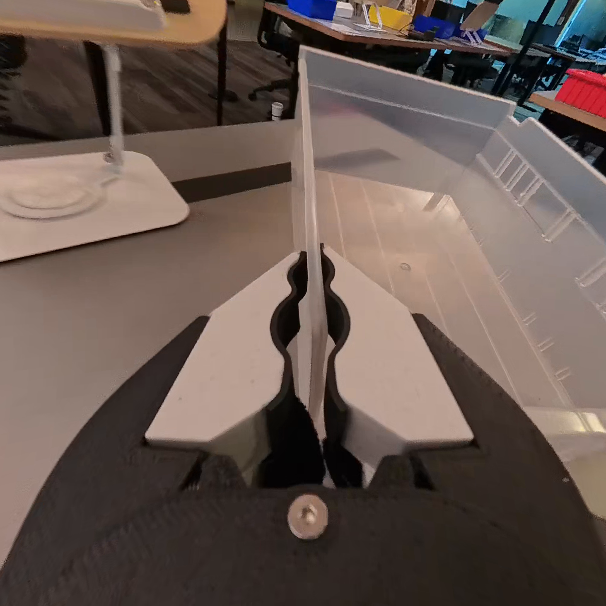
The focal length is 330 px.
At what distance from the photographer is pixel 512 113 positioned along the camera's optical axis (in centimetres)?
29.6

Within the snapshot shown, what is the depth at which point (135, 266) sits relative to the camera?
0.30 m

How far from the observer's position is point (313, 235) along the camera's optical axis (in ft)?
0.43

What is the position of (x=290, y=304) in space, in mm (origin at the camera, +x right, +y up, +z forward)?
(-3, 0, 101)

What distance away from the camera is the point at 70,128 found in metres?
1.94

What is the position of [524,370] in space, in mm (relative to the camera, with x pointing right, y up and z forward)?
(157, -46, 235)

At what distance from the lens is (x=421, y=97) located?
0.29 metres

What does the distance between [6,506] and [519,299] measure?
1.149ft

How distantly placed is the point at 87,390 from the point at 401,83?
1.117ft

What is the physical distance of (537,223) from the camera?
0.26 metres

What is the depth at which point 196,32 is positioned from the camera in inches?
10.59

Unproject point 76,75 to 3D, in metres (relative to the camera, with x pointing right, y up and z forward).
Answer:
(-1.731, 1.758, 2.501)

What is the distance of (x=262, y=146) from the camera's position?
1.675 feet

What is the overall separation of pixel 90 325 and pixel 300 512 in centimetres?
25.2

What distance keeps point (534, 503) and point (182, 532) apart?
55 mm

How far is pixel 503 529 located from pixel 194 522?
0.04 meters

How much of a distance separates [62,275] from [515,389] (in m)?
0.35

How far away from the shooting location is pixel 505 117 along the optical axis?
0.980 ft
